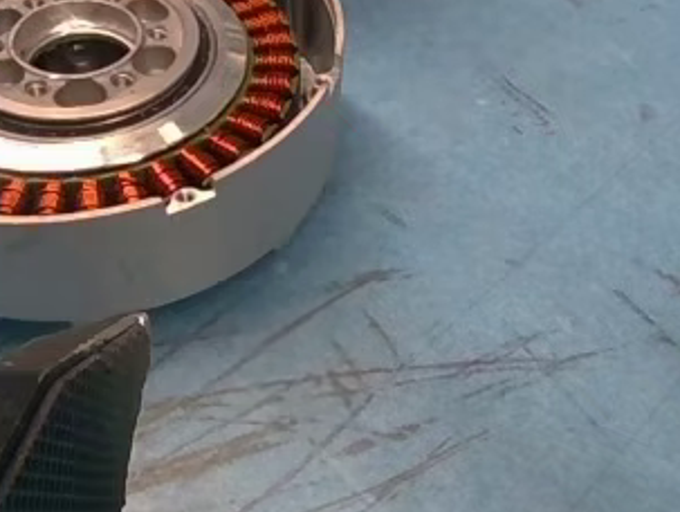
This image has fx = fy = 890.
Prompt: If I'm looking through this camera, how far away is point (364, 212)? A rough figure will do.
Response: 17 centimeters.

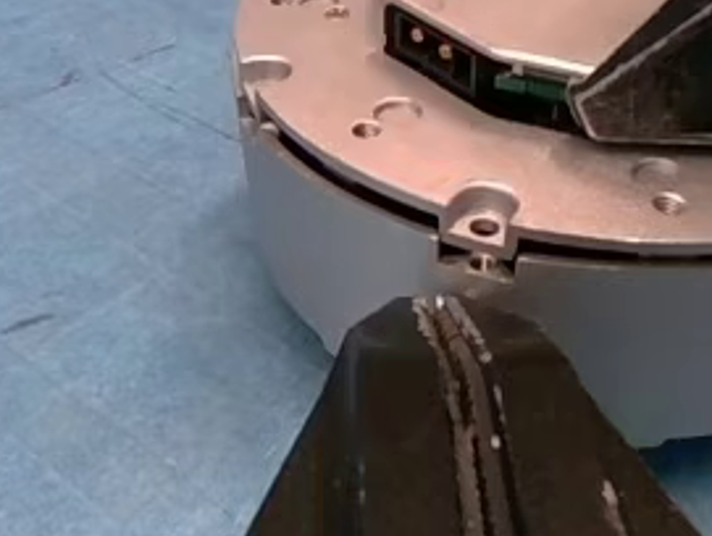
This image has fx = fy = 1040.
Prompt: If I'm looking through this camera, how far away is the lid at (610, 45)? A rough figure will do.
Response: 10 centimeters.

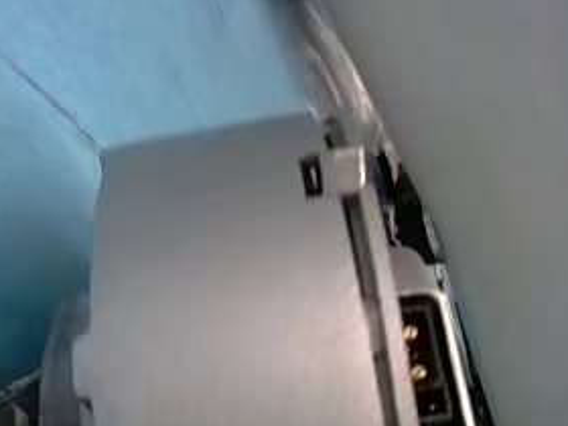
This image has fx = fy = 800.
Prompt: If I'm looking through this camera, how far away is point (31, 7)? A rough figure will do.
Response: 16 centimeters.

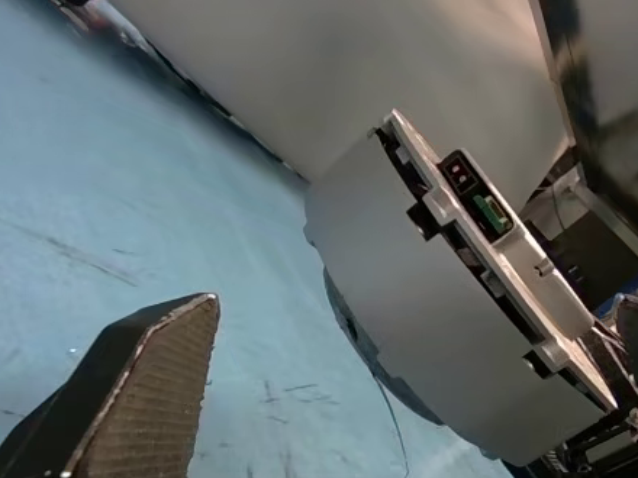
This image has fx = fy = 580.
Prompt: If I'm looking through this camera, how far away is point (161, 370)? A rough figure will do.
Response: 8 centimeters.

